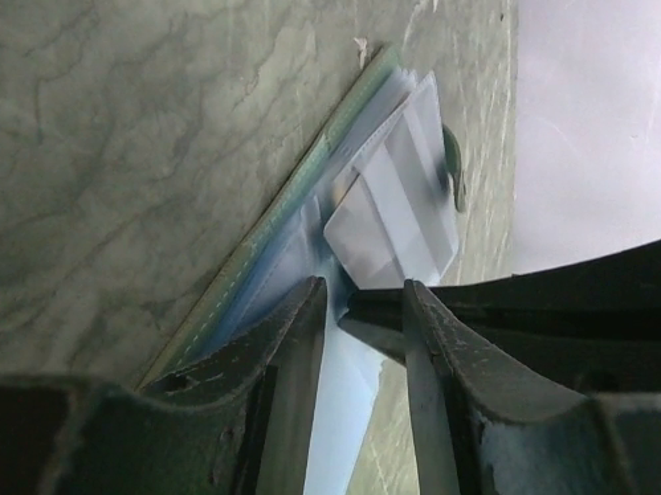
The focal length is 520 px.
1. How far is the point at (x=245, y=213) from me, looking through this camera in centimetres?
12.8
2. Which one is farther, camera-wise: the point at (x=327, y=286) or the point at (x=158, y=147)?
point at (x=327, y=286)
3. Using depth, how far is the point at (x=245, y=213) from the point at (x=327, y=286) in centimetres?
4.4
